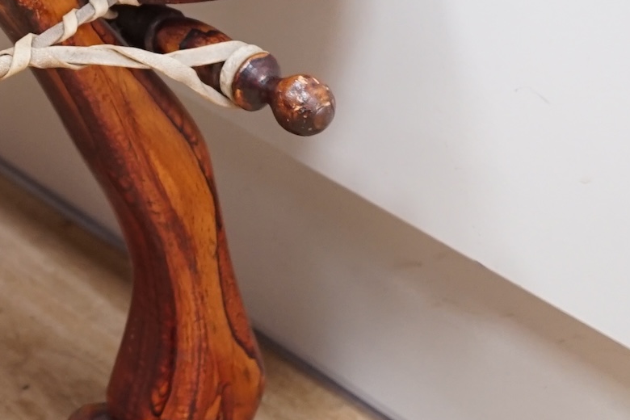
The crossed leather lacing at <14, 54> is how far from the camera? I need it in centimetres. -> 112.0 centimetres or so.
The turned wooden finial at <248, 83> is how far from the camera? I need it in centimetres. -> 113.6 centimetres or so.
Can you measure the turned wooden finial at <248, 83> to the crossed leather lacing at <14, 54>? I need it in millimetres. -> approx 103 millimetres
